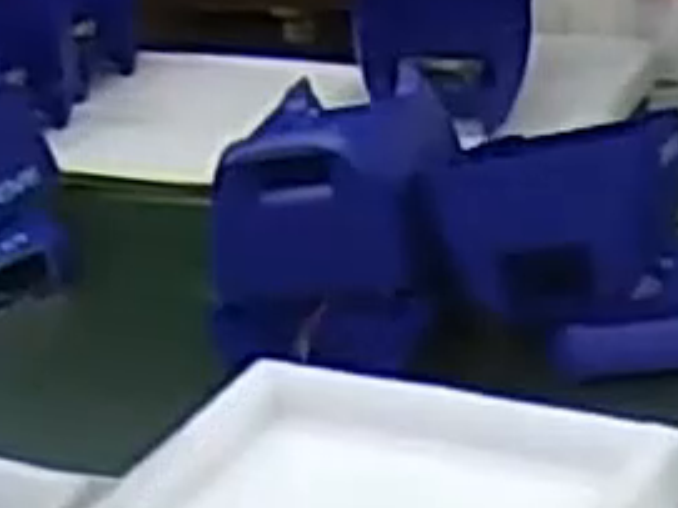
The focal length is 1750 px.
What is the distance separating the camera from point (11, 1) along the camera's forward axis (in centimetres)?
203.8

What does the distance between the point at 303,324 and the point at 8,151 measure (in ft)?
1.540

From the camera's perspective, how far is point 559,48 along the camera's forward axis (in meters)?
1.934

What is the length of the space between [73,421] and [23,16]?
67.2 cm

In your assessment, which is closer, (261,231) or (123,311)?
(261,231)

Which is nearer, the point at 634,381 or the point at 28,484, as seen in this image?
the point at 28,484

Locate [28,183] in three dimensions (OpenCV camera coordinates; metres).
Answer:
(-0.292, -0.065, 1.686)

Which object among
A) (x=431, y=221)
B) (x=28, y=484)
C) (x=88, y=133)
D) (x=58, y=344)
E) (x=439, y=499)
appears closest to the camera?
(x=439, y=499)

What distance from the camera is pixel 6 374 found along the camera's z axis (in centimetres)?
152.8

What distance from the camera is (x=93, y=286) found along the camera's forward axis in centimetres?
161.5

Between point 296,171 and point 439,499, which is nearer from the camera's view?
point 439,499

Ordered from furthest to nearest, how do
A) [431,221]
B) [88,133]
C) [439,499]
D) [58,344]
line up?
[88,133]
[58,344]
[431,221]
[439,499]

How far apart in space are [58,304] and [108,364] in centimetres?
7.1

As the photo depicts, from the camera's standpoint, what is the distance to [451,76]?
1.795 metres

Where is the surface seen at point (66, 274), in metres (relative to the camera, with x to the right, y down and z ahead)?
(-0.249, 0.019, 1.626)

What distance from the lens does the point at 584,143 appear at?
1.360 meters

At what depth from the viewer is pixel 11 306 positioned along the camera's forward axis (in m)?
1.561

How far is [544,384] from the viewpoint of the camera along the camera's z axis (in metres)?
1.362

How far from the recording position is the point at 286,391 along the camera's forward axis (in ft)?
3.568

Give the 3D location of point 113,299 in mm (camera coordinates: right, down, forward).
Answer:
(-204, 42, 1607)

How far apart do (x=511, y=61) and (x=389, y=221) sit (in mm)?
476

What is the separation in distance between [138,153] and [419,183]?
580mm

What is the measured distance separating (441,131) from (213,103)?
2.079ft
